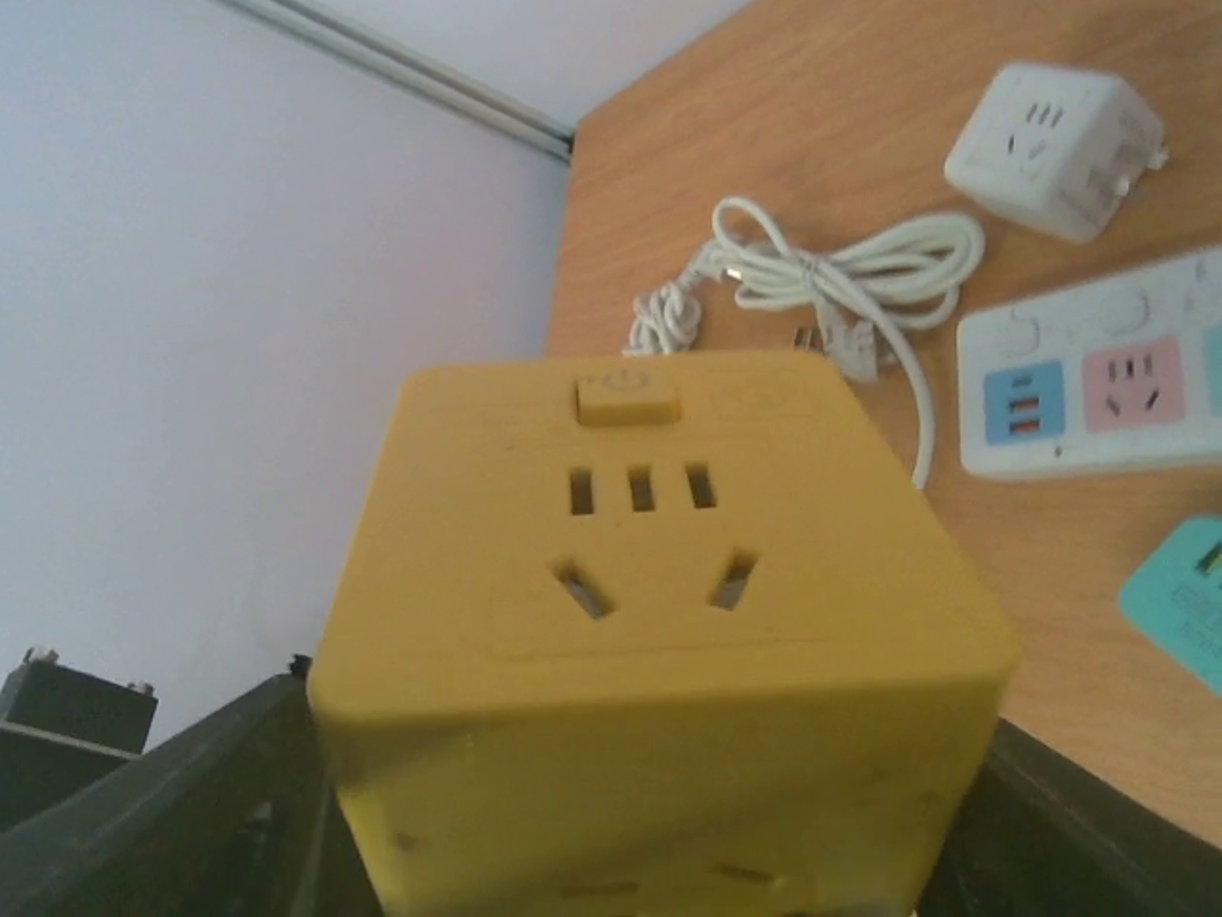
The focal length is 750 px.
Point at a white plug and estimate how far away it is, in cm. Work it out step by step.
Location: (1054, 148)
Edge pixels: (982, 101), (1131, 187)
Apparent size = √((1131 − 982)² + (187 − 101)²) = 172 px
Physical size ≈ 7.5 cm
Distance from the camera = focal length × physical size ÷ apparent size = 750 × 7.5 ÷ 172 = 32.7 cm
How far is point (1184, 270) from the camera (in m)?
0.289
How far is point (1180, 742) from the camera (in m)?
0.288
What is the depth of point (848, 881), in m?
0.077
